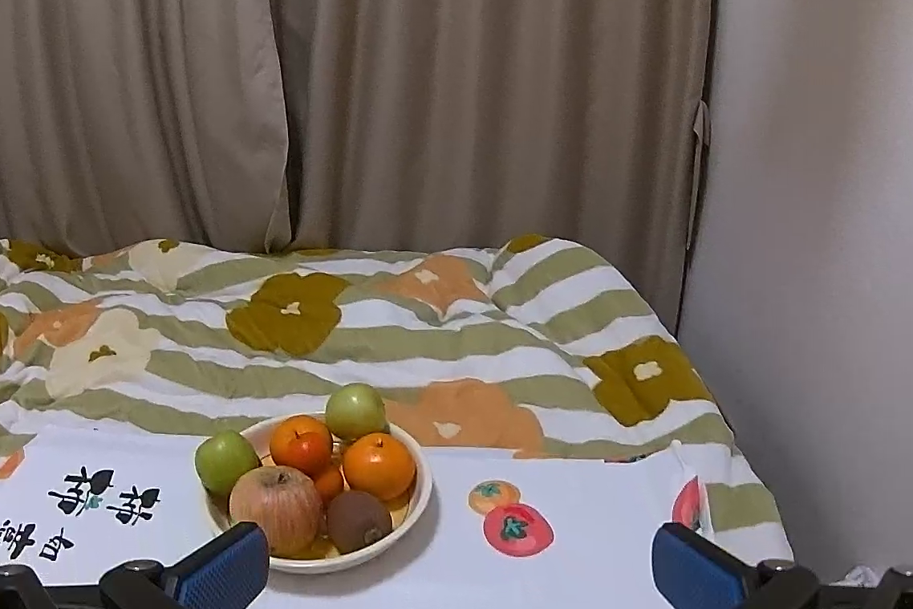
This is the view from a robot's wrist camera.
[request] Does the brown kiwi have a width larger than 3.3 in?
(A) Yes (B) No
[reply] (B) No
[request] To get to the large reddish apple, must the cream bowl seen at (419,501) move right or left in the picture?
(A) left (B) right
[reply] (A) left
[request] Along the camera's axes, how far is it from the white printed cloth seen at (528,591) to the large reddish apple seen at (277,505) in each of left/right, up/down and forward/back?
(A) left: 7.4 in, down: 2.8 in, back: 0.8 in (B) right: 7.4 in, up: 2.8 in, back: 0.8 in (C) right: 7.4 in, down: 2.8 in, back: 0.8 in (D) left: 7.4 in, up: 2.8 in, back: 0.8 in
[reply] (D) left: 7.4 in, up: 2.8 in, back: 0.8 in
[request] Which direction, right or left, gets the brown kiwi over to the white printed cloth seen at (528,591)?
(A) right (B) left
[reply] (A) right
